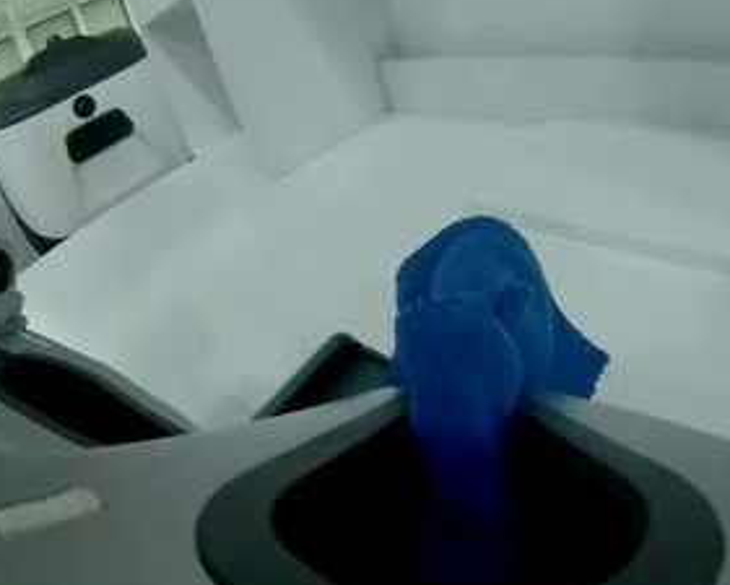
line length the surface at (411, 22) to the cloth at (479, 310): 54.0 centimetres.
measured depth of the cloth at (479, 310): 9.2 centimetres.
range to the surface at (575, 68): 32.4 centimetres.
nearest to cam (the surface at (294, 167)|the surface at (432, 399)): The surface at (432, 399).
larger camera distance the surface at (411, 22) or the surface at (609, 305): The surface at (411, 22).
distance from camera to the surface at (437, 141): 43.6 centimetres.
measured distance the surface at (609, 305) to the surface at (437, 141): 30.6 centimetres.
